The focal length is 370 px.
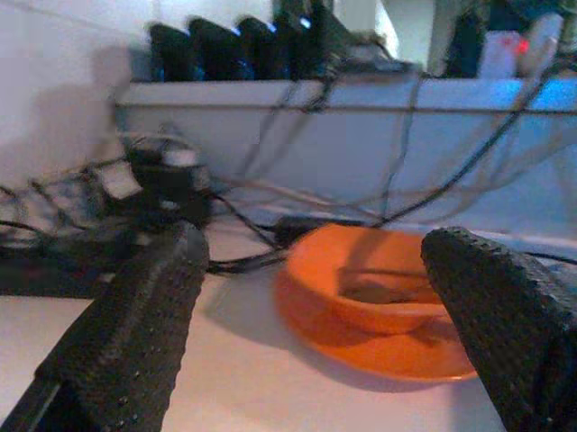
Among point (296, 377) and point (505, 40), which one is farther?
point (505, 40)

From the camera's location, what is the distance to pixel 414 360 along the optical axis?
298 millimetres

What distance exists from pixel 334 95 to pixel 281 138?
106mm

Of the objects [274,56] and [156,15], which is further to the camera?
[156,15]

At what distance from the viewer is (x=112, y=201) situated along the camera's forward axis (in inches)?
21.23

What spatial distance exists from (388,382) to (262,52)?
1.774ft

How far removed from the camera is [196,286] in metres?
0.091

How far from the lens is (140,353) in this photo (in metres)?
0.063

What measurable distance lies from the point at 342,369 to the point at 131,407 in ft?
0.850

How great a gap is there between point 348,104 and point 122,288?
0.480 metres

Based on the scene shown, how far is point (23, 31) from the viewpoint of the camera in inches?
20.88

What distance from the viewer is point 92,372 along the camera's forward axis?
0.178ft

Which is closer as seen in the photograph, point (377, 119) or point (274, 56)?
point (377, 119)

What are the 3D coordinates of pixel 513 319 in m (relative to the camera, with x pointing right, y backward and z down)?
(0.040, -0.065, 0.018)

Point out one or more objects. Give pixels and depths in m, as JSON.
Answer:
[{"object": "orange plate", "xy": [379, 346], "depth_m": 0.314}]

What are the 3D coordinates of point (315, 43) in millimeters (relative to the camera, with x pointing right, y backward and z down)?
(36, -563, -269)

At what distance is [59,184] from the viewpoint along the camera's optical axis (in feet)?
1.941

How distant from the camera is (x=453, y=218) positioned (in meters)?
0.506
